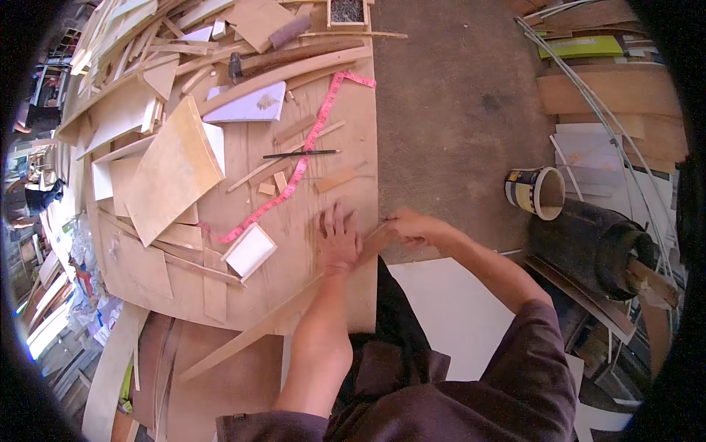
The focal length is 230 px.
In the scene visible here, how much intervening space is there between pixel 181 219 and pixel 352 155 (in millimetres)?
433

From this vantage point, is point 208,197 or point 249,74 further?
point 208,197

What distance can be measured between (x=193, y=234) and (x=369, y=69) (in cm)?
57.6

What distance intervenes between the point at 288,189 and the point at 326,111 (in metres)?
0.18

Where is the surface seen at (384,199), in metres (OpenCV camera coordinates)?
(0.180, -0.070, 1.207)

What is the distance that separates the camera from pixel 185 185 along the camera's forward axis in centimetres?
32.0

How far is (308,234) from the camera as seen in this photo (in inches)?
19.56

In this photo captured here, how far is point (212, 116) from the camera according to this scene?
410mm

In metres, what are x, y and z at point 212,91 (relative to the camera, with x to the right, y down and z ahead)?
(-0.324, -0.285, 0.400)

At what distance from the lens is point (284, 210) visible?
486mm

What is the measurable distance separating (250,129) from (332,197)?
9.50 inches

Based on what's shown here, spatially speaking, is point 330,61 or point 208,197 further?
point 208,197

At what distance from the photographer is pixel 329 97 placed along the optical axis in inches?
17.30

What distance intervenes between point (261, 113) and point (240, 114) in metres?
0.05

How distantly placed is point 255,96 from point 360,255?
0.41 meters

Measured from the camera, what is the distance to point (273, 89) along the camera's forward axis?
399 millimetres

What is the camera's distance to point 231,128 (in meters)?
0.43

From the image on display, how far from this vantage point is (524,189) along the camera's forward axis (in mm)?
970

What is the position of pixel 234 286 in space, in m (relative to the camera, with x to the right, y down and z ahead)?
(-0.299, 0.190, 0.504)

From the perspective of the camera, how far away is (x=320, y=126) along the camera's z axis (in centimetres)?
45.2
